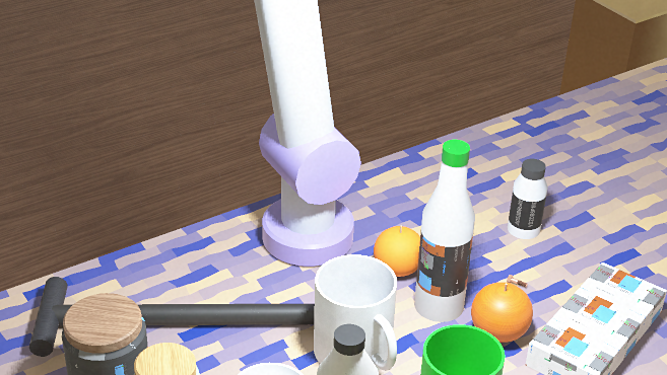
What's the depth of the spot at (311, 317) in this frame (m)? 1.30 m
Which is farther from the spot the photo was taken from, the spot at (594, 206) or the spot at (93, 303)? the spot at (594, 206)
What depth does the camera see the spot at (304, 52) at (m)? 1.24 m
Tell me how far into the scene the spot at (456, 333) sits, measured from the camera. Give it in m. 1.19 m
